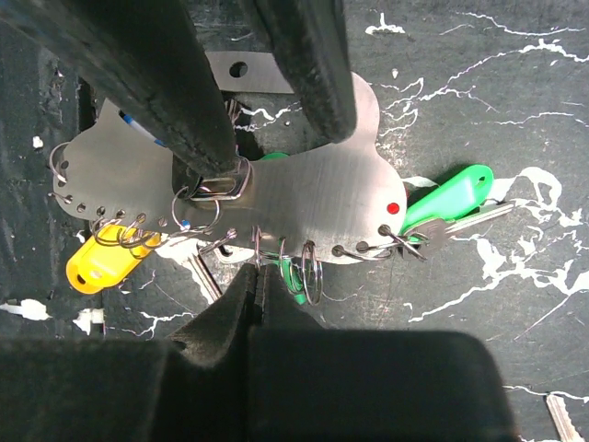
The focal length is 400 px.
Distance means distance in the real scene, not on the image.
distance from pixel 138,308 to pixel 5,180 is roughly 94 mm
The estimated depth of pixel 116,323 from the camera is 206 mm.
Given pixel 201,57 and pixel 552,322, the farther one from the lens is pixel 552,322.
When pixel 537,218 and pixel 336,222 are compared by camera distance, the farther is pixel 537,218.
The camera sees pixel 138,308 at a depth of 203 mm.
